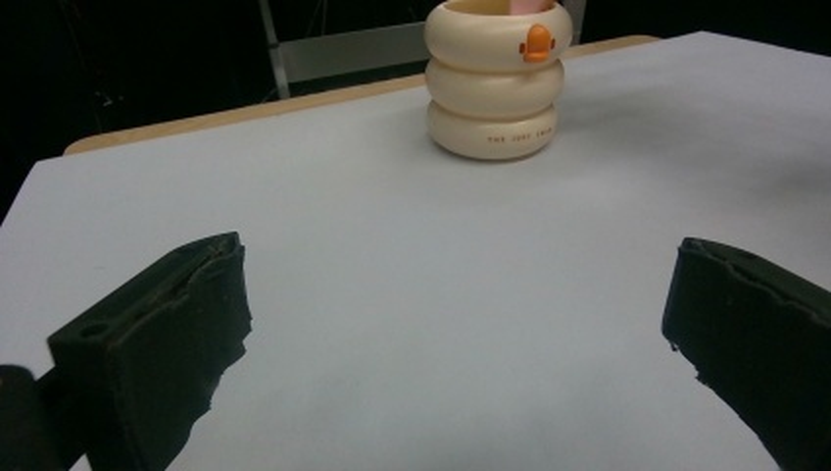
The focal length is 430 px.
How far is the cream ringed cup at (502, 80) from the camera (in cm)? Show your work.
Actual size ≈ 9.7 cm
Endpoints: (426, 80), (563, 80)
Size in the image = 563 - 426 = 137 px
Depth = focal length · actual size / size in the image = 430 · 9.7 / 137 = 30.4 cm
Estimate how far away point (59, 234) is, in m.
0.27
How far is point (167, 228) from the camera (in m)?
0.27
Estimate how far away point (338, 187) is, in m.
0.30
